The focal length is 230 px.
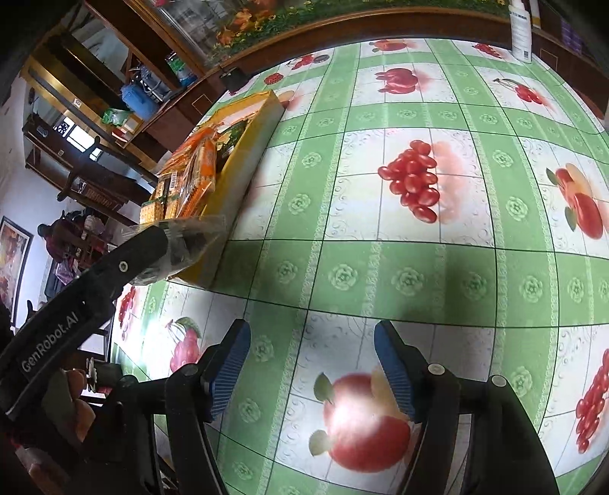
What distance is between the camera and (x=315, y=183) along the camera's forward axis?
0.697 ft

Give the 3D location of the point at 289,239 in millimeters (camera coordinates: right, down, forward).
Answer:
(-18, -19, 201)

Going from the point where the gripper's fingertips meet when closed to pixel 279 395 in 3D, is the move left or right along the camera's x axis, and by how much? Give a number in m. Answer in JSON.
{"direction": "left", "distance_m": 0.025}

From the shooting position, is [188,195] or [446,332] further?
[188,195]

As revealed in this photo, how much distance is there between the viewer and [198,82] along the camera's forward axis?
36.40 inches

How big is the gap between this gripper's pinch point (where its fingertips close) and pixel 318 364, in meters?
0.043

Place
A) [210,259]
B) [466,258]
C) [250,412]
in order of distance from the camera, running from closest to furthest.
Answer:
[466,258], [250,412], [210,259]

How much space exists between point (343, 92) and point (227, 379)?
0.344m

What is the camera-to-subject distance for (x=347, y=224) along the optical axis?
0.601ft

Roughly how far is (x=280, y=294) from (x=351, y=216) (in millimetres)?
84

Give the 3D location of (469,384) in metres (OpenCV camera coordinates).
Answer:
(0.060, 0.046, 0.064)

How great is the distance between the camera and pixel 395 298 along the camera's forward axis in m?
0.148

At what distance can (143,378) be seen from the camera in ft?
0.727

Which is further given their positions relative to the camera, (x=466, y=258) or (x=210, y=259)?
(x=210, y=259)

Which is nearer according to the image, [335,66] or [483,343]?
[483,343]

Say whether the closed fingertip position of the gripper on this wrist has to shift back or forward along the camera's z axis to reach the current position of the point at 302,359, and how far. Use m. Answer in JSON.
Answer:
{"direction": "forward", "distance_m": 0.029}

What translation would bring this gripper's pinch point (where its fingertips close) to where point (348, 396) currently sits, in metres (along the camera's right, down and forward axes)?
(0.024, 0.053, 0.007)

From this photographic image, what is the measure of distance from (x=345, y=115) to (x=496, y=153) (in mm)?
174

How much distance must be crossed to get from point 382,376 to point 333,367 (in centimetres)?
3.4

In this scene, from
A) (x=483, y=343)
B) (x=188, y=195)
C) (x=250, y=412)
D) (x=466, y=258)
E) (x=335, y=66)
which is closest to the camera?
(x=483, y=343)

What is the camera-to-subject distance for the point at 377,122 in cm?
21.3

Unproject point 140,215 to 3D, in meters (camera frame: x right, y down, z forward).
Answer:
(-0.250, -0.068, 0.272)

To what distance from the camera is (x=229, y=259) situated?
223mm

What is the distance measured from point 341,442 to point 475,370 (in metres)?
0.100

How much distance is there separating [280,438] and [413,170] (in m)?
0.243

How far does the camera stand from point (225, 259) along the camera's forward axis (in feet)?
0.741

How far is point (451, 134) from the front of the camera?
0.569 feet
